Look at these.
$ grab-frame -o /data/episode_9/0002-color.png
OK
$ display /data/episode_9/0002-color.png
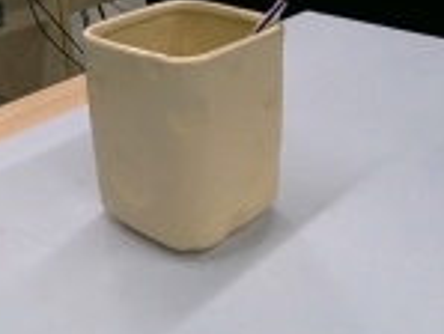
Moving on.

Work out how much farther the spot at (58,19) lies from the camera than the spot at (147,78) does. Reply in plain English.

Roughly 142.7cm.

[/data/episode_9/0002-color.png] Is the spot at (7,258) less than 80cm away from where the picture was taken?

Yes

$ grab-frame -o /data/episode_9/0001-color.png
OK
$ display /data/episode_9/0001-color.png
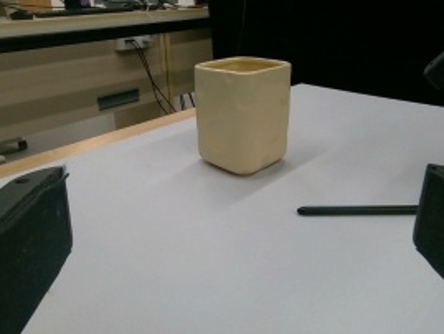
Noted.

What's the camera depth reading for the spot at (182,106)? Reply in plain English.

Close to 190.5cm.

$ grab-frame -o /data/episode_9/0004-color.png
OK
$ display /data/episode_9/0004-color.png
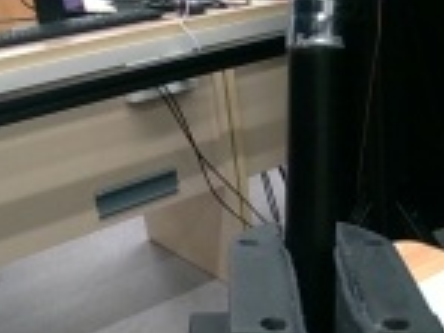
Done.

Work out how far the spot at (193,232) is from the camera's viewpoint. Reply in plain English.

Looks like 195.5cm.

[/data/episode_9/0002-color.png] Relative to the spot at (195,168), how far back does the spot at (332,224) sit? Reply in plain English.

By about 5.7cm.

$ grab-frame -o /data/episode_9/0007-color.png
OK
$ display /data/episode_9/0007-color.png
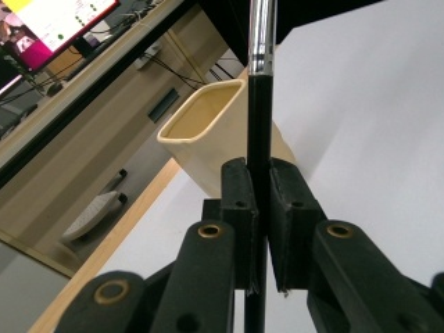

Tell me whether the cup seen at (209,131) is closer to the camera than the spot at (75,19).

Yes

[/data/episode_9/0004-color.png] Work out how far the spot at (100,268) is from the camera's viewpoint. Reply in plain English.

Maybe 209.6cm.

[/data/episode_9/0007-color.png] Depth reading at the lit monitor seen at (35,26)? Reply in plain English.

Estimated at 149.3cm.

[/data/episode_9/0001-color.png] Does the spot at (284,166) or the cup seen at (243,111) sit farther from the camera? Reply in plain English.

The spot at (284,166), by depth.

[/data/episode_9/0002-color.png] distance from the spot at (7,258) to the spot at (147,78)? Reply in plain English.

It's about 12.9cm.

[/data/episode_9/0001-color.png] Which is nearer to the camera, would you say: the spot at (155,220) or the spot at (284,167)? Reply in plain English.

The spot at (155,220), by the look of it.

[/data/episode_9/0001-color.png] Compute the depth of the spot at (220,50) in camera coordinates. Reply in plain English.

154.6cm, roughly.

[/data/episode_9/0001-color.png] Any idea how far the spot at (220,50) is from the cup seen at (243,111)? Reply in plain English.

It's about 128.7cm.

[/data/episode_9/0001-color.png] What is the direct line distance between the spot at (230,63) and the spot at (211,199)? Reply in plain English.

roughly 16.2cm

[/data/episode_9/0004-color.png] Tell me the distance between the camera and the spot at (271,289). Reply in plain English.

About 8.7cm.

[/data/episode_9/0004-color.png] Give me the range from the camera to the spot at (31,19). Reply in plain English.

The depth is 184.3cm.

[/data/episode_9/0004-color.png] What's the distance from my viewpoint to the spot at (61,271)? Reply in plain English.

212.0cm, roughly.

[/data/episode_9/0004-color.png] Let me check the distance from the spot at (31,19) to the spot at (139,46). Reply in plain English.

Straight line: 67.5cm.

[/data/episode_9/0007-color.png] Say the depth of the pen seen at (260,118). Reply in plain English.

8.4cm.

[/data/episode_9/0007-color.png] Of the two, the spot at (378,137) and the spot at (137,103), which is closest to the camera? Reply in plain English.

Closer: the spot at (378,137)

